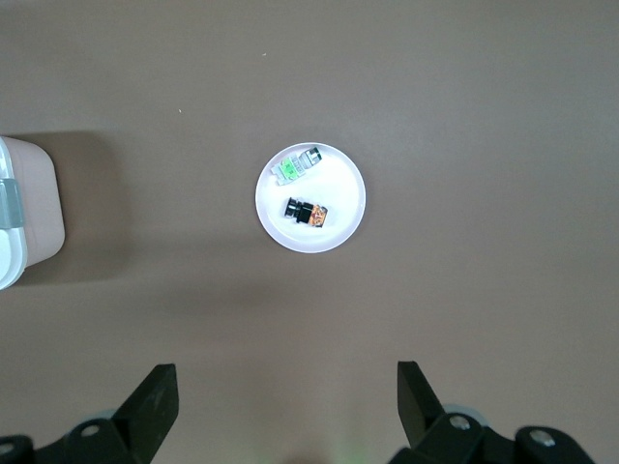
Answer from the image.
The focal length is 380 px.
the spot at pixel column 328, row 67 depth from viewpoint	24.3 in
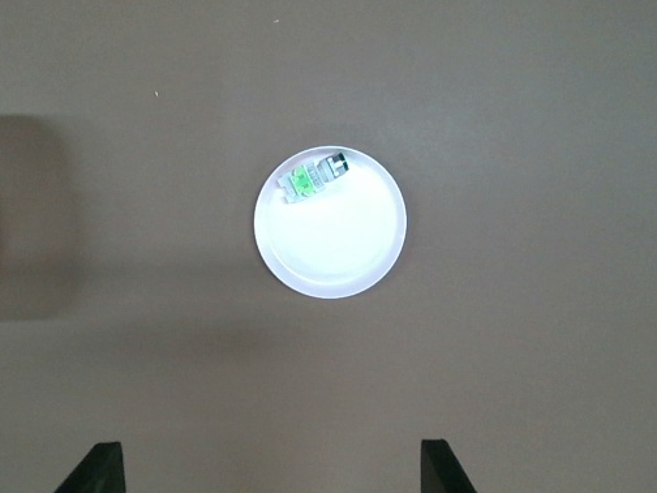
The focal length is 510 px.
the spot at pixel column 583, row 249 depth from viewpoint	25.5 in
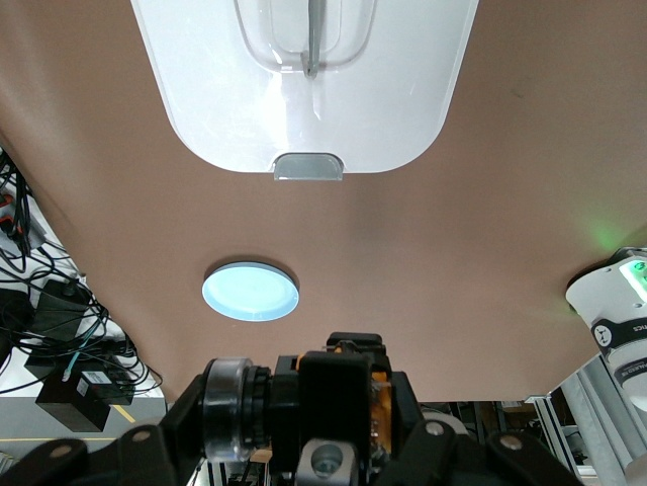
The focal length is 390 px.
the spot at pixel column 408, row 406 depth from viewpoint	5.0 in
